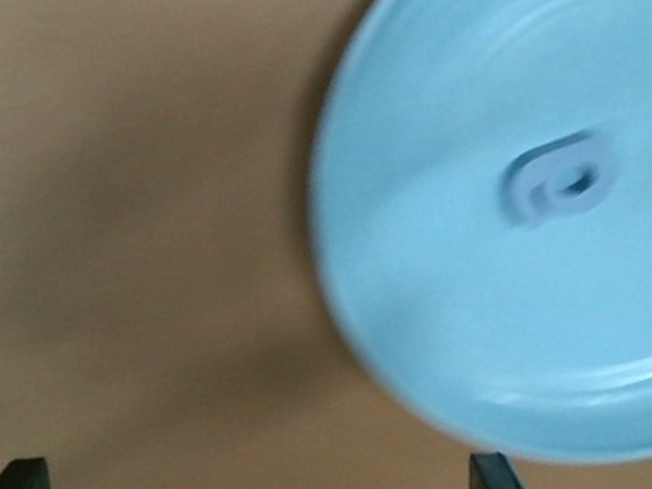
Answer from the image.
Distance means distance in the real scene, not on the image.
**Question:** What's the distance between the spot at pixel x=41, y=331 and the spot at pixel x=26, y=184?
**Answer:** 5.3 cm

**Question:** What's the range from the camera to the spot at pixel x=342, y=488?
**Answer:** 27.8 cm

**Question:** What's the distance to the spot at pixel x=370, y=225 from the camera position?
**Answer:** 22.5 cm

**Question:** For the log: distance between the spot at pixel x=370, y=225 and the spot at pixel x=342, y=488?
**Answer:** 11.3 cm

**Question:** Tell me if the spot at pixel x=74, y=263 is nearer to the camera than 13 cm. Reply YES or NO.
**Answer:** NO

